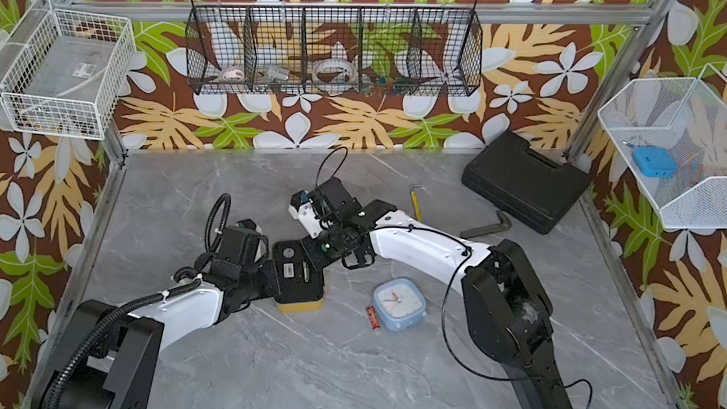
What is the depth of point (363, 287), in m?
0.984
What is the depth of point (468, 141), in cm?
125.0
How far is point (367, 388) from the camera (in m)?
0.864
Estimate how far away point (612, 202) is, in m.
1.115
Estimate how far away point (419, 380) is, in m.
0.873
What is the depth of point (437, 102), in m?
1.149
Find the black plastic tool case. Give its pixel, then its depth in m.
(540, 189), 1.104 m
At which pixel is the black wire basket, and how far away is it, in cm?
(307, 39), 98.3 cm
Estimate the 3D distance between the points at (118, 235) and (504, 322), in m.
0.843
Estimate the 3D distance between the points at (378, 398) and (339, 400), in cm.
7.1
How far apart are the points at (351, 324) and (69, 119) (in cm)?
63.3
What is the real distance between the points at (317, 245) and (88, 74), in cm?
51.9
